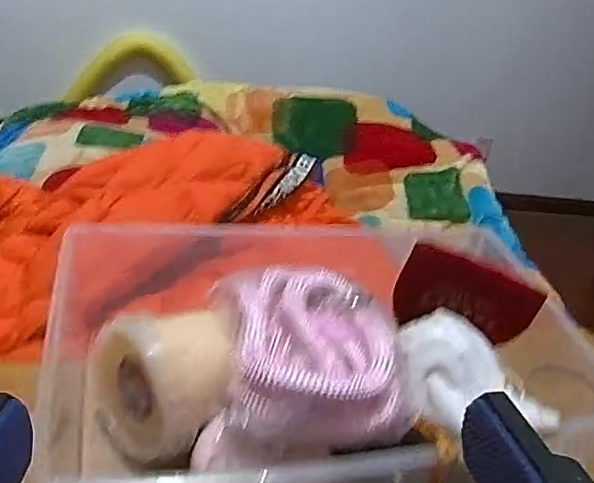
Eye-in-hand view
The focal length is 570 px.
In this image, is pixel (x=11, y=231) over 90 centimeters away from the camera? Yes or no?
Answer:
no
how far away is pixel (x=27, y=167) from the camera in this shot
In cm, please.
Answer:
76.9
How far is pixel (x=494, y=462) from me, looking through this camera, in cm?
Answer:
9.8
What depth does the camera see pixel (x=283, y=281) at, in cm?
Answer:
27.2
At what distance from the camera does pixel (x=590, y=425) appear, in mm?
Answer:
216
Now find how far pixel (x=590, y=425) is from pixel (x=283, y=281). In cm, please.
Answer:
16.1
